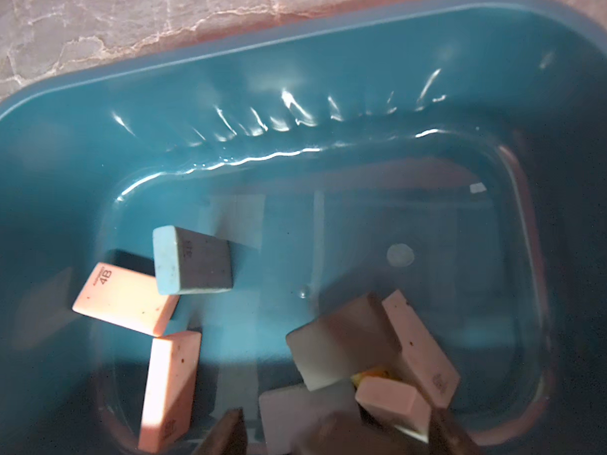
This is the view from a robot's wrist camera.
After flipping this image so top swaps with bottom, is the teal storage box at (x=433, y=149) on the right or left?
right

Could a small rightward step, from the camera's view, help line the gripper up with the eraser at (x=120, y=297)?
no

